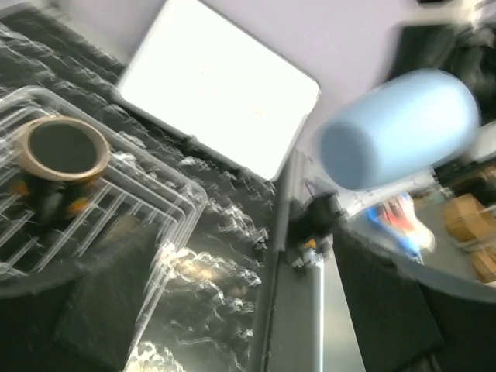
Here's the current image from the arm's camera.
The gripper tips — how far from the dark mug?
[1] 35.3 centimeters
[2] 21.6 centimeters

1

